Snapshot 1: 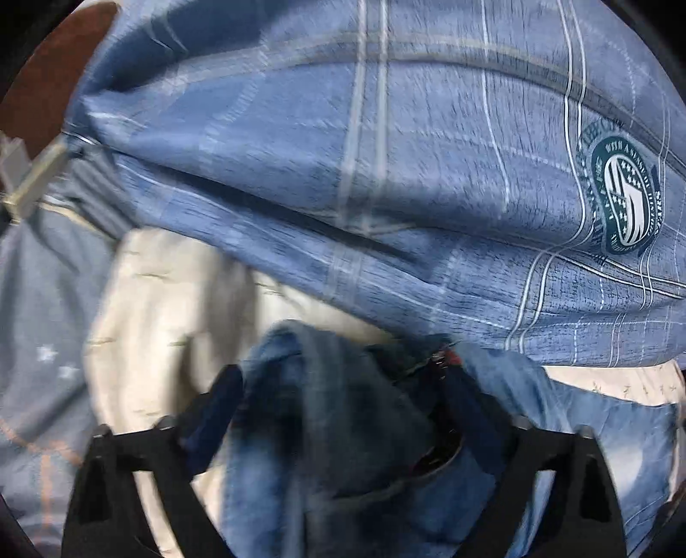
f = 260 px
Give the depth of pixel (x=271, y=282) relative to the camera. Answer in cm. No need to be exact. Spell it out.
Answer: nineteen centimetres
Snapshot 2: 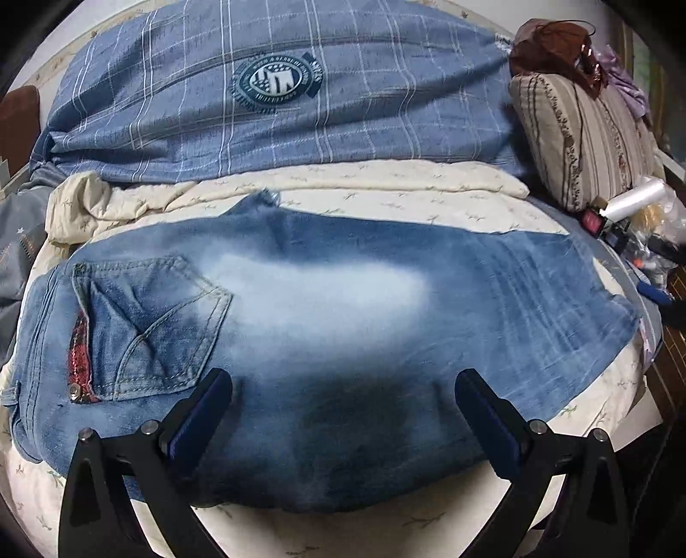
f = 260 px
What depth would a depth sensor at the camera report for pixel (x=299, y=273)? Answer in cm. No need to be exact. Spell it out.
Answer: eighteen centimetres
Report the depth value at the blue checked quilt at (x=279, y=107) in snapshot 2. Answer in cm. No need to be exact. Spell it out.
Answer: thirty-four centimetres
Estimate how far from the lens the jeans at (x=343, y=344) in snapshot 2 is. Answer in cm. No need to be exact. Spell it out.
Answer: fourteen centimetres
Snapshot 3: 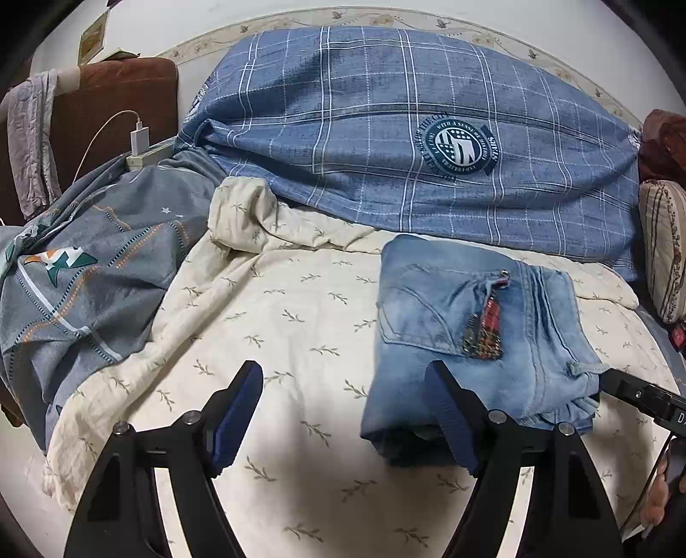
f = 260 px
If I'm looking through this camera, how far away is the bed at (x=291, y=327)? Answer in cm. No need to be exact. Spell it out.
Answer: twenty-five centimetres
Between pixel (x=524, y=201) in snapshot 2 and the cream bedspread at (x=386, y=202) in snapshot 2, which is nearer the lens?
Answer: the cream bedspread at (x=386, y=202) in snapshot 2
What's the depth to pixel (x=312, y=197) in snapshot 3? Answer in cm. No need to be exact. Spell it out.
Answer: forty-one centimetres
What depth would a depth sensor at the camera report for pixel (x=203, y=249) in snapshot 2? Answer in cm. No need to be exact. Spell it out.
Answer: seventeen centimetres
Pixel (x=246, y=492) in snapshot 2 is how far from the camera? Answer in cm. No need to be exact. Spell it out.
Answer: nine centimetres
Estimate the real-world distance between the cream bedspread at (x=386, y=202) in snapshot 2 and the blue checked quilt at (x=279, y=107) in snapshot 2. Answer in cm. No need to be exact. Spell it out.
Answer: twenty-five centimetres
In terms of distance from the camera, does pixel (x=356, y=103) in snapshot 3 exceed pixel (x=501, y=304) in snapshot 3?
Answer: yep
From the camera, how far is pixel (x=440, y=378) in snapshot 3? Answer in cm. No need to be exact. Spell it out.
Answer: ten centimetres
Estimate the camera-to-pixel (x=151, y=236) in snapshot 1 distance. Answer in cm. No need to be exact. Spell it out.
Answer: thirteen centimetres
